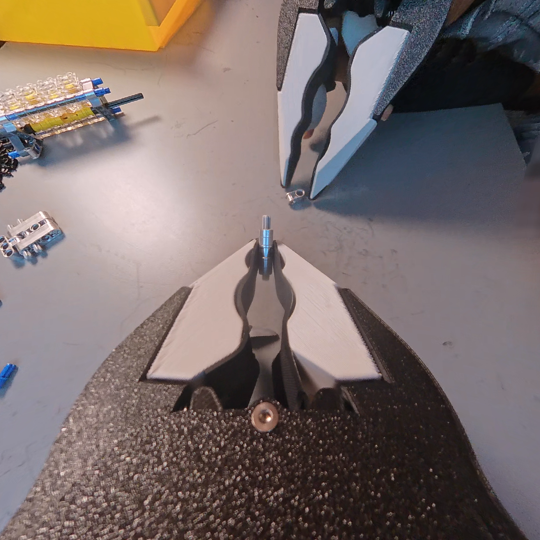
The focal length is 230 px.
Question: How far is the point at (x=89, y=301) from the point at (x=521, y=463), in cm? Round it. Digits only.
Answer: 28

Question: Is the point at (x=502, y=231) less than 38 centimetres out from the lens? Write 1 for yes and 0 for no.
Answer: 1

Question: When you look at this picture and think about how far things are from the camera, which would you say is nearer, the point at (x=518, y=247) or the point at (x=518, y=444)?
Answer: point at (x=518, y=444)

